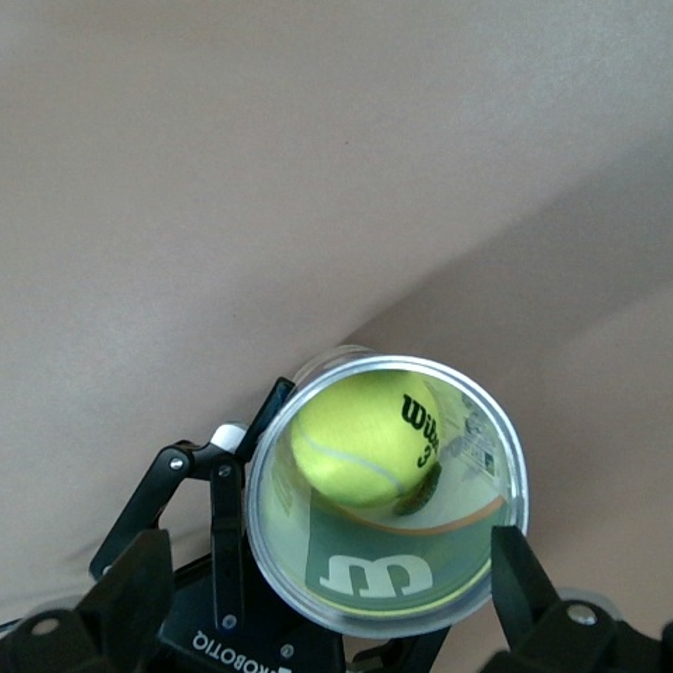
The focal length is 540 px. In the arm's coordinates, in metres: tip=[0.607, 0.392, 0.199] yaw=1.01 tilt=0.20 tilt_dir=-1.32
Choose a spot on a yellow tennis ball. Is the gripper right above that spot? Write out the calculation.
Yellow tennis ball: pixel (366, 438)
Where the gripper would land: (351, 473)
Error right in the picture ≈ 0.006 m
Error up in the picture ≈ 0.013 m
Picture right, in the arm's axes = (cos(yaw), sin(yaw)) = (cos(1.01), sin(1.01)) = (0.532, 0.847)
Picture up, in the arm's axes = (-sin(yaw), cos(yaw)) = (-0.847, 0.532)
Move = error right × picture right + error up × picture up = 0.006 × (0.532, 0.847) + 0.013 × (-0.847, 0.532) = (-0.008, 0.012) m
Goal = tip + move = (0.607, 0.392) + (-0.008, 0.012) = (0.599, 0.404) m
Length of the move = √((-0.008)² + 0.012²) = 0.014 m
Lined up (within 0.02 m)? 0.014 < 0.02, so yes
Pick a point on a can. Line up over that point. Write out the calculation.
Can: pixel (369, 574)
Where the gripper would land: (351, 473)
Error right in the picture ≈ 0.009 m
Error up in the picture ≈ -0.027 m
Picture right, in the arm's axes = (cos(yaw), sin(yaw)) = (cos(1.01), sin(1.01)) = (0.532, 0.847)
Picture up, in the arm's axes = (-sin(yaw), cos(yaw)) = (-0.847, 0.532)
Move = error right × picture right + error up × picture up = 0.009 × (0.532, 0.847) + (-0.027) × (-0.847, 0.532) = (0.028, -0.007) m
Goal = tip + move = (0.607, 0.392) + (0.028, -0.007) = (0.635, 0.385) m
Length of the move = √(0.028² + (-0.007)²) = 0.029 m
Lined up before moving (within 0.02 m)? 0.029 ≥ 0.02, so no
